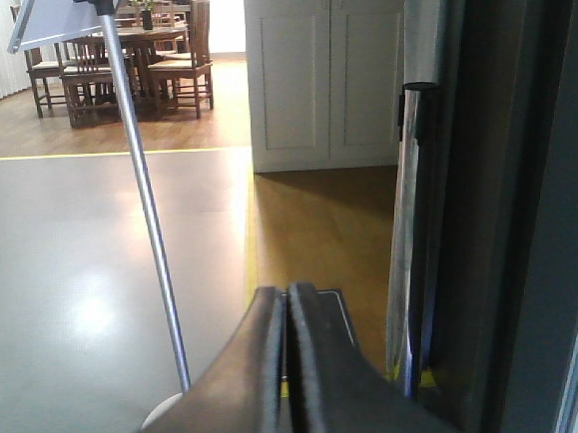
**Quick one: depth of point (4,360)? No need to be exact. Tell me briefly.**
Estimated at 1.5 m.

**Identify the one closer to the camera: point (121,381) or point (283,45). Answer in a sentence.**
Point (121,381) sits closer.

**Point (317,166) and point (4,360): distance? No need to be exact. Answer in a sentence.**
It comes to 2.0 m.

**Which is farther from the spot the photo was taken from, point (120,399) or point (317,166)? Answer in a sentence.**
Point (317,166) is deeper.

